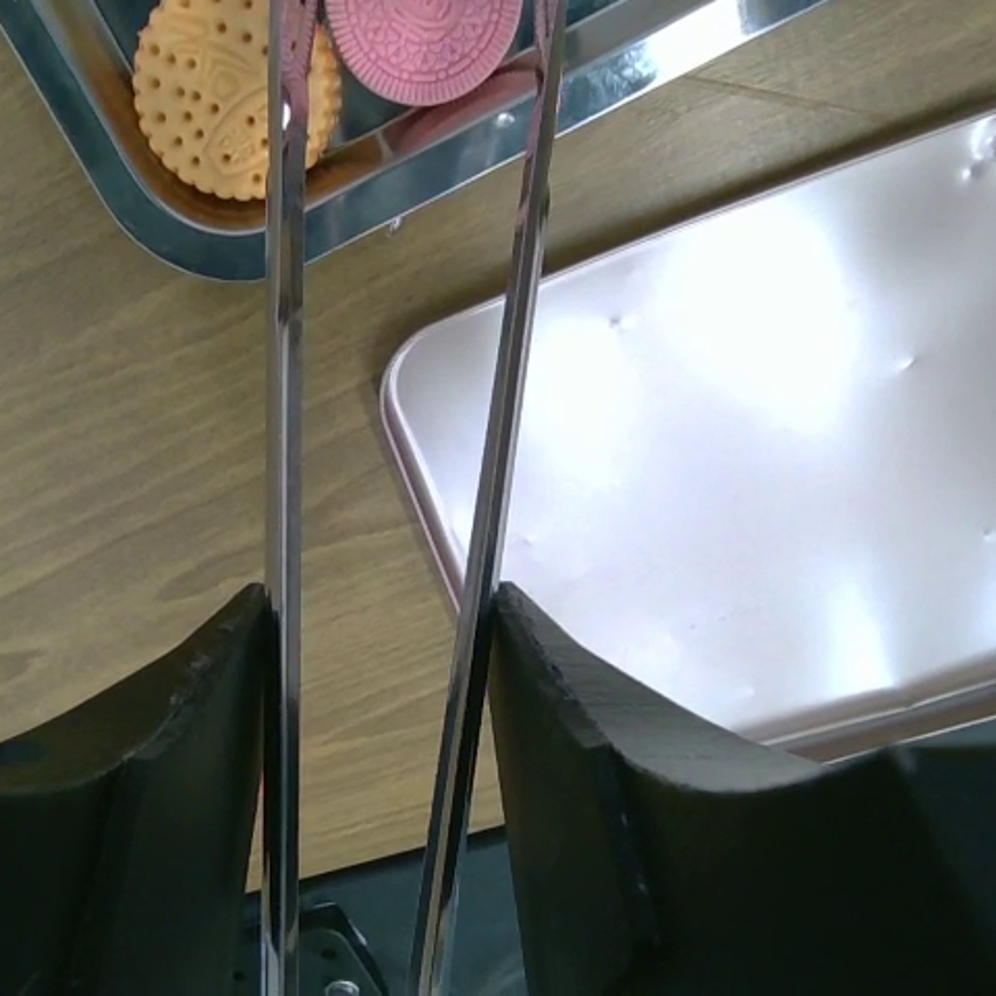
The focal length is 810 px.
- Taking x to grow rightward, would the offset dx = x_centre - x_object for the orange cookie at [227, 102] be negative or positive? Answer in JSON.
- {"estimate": "positive"}
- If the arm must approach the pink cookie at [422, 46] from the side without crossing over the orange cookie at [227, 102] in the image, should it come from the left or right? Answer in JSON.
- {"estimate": "right"}
